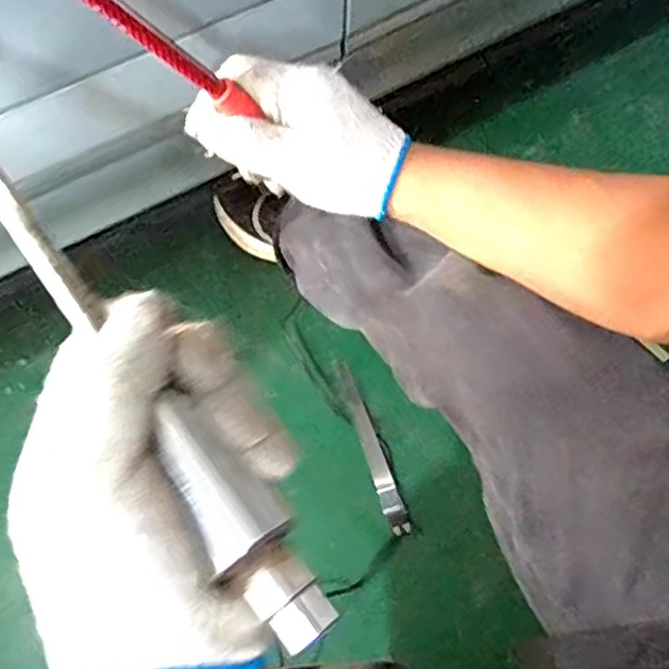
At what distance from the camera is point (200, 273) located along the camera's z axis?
93.6cm

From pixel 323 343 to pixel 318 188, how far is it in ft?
1.560

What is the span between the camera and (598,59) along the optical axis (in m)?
1.094

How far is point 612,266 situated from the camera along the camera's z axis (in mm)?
411

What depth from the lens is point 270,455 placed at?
24.5 cm

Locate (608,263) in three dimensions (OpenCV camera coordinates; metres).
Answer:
(0.169, -0.044, 0.411)

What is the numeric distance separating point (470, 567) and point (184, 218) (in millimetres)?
590

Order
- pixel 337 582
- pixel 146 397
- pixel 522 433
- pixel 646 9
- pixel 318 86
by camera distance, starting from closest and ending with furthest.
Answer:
pixel 146 397 → pixel 318 86 → pixel 522 433 → pixel 337 582 → pixel 646 9

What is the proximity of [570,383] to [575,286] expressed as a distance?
0.071 metres

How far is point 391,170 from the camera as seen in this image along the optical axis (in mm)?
421

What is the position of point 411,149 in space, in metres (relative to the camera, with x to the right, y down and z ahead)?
(0.050, -0.121, 0.434)

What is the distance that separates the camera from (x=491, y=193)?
426mm

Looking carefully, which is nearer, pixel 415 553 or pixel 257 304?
pixel 415 553

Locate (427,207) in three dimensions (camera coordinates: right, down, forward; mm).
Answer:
(61, -83, 439)

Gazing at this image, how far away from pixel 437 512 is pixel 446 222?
0.459m

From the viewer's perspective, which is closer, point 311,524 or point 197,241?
point 311,524

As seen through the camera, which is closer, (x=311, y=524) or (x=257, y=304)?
(x=311, y=524)

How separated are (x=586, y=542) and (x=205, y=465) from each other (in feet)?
1.049

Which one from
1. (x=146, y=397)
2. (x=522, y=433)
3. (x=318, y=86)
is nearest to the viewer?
(x=146, y=397)

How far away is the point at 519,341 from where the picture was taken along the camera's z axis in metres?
0.467

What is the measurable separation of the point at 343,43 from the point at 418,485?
19.72 inches

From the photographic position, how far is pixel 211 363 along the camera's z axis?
254 millimetres

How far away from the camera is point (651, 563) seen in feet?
1.431
